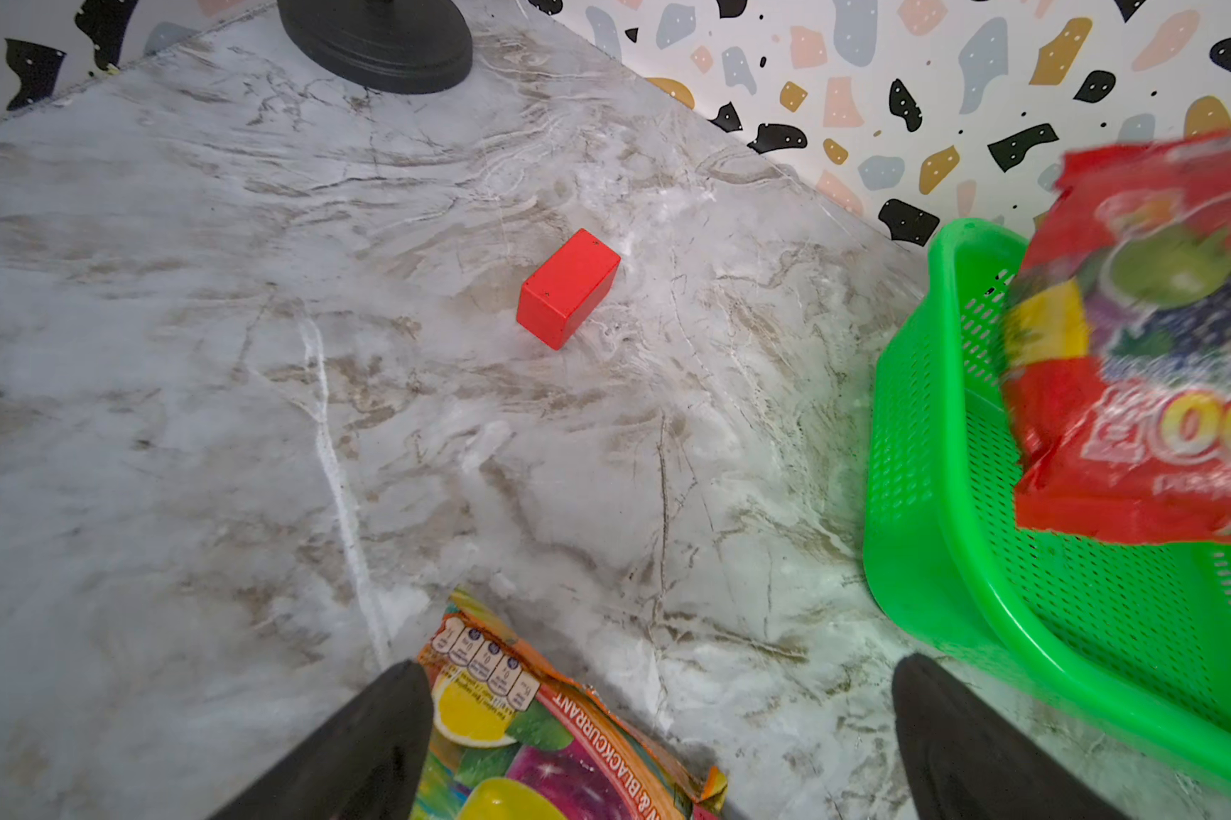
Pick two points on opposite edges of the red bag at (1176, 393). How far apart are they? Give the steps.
Physical size: about 15.7 cm
Opposite edges: (1176, 143), (1176, 541)
Apparent size = 541 - 143 = 398 px
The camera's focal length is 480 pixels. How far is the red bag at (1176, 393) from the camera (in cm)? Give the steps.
Distance = focal length * physical size / apparent size = 480 * 15.7 / 398 = 18.9 cm
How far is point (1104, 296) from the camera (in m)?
0.198
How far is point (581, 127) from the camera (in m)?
0.354
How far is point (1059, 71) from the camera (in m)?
0.352
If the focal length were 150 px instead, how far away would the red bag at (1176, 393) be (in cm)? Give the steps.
Distance = focal length * physical size / apparent size = 150 * 15.7 / 398 = 5.9 cm
